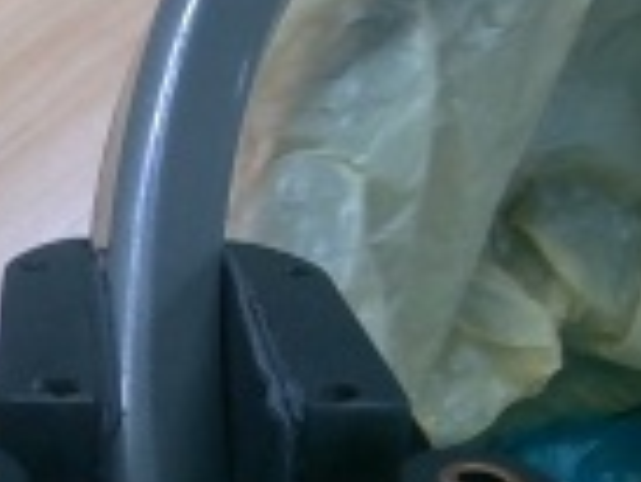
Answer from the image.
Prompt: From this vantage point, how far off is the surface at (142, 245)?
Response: 0.100 metres

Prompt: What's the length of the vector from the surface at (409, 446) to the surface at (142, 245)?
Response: 0.034 metres

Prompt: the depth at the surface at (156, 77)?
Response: 0.108 metres

